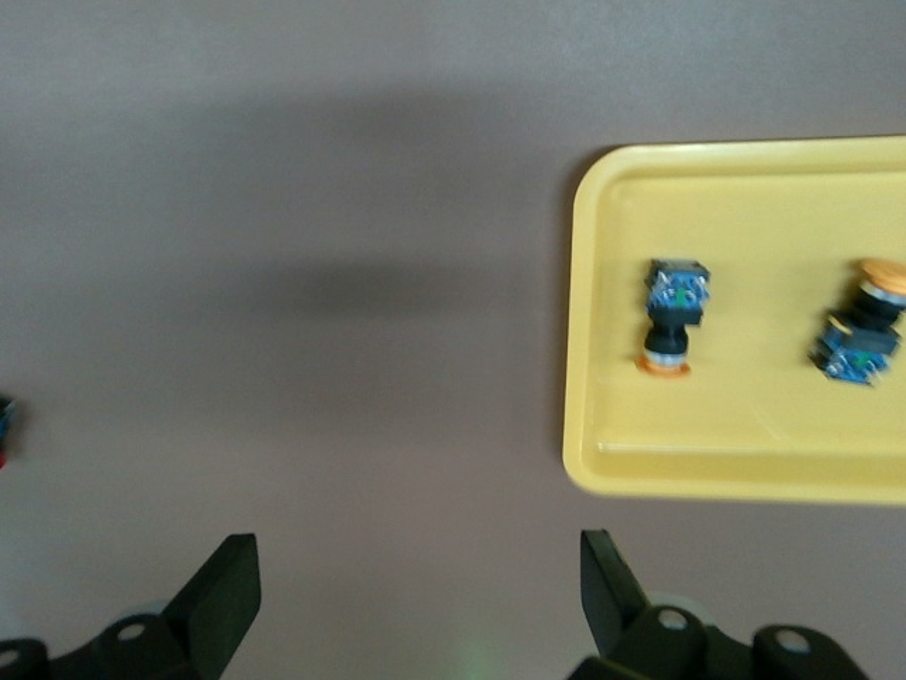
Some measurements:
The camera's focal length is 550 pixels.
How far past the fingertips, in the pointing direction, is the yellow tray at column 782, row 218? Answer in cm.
Something like 20.7 centimetres.

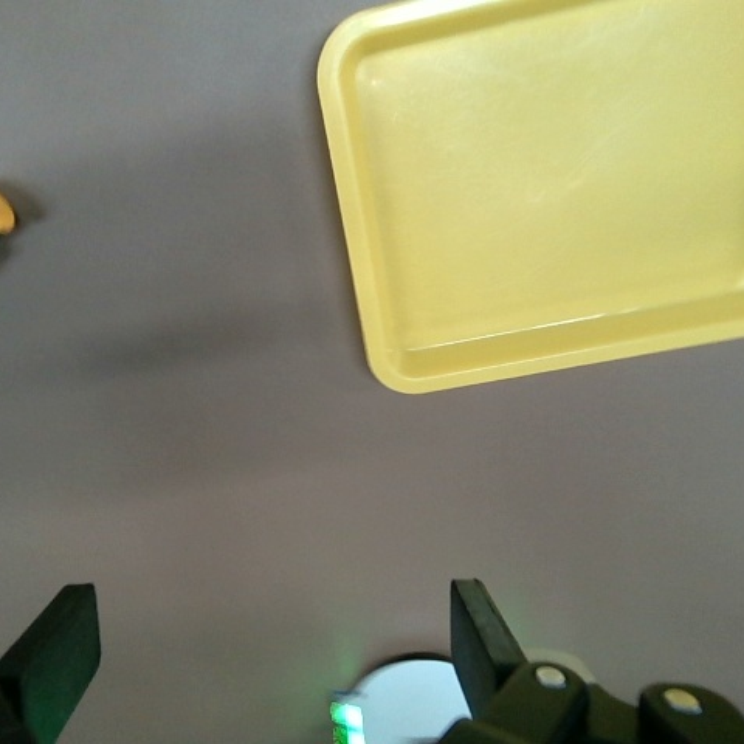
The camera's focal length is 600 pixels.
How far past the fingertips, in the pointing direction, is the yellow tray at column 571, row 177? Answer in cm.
Something like 27.2 centimetres.

